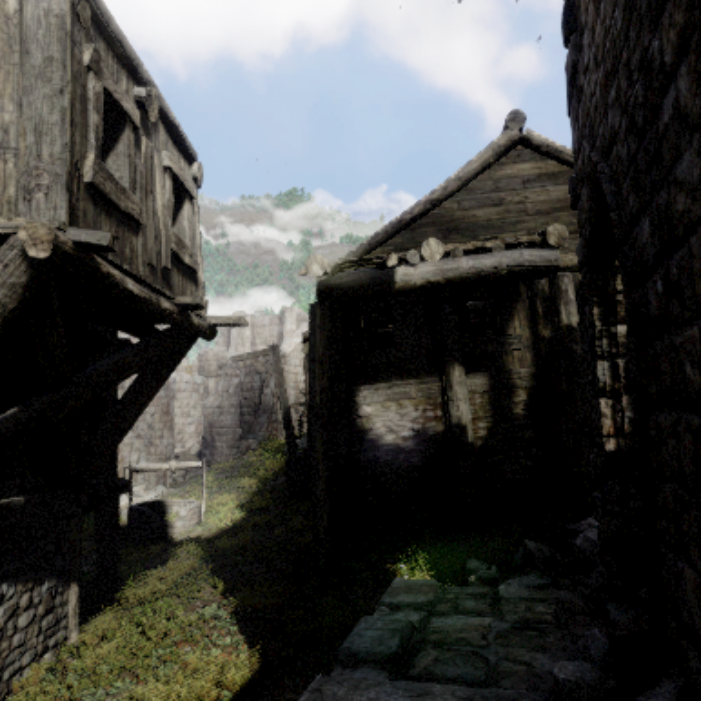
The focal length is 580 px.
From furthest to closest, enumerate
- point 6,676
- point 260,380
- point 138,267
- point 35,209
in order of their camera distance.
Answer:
point 260,380 → point 6,676 → point 138,267 → point 35,209

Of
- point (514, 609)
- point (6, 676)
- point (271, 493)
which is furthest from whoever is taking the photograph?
point (271, 493)

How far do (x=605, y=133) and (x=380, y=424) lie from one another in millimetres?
8611

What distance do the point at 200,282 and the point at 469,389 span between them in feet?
19.8

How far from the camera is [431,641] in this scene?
4940mm

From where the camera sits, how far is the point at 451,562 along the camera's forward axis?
9617 mm

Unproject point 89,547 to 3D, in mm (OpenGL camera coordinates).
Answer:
(-7879, -5955, -17881)

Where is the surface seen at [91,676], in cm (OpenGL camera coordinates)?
(-330, -416, -759)

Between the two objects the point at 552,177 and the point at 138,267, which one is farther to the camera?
the point at 552,177

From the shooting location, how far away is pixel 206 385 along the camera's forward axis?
116 feet

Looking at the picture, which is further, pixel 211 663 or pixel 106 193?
pixel 211 663

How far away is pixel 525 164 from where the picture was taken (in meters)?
12.9

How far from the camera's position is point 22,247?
4950 millimetres

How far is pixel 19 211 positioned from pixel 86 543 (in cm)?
1600

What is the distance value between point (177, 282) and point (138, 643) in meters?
5.22

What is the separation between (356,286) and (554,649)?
7.18 metres

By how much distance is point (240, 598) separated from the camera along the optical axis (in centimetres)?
951

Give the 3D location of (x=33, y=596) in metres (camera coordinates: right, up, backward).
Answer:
(-4.41, -3.42, -8.25)

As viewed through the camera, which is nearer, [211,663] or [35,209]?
[35,209]

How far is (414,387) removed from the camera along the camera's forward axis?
12.5 metres

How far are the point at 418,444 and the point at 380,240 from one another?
4.62m

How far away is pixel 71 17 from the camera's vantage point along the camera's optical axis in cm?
559

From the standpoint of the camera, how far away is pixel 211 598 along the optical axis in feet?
33.7
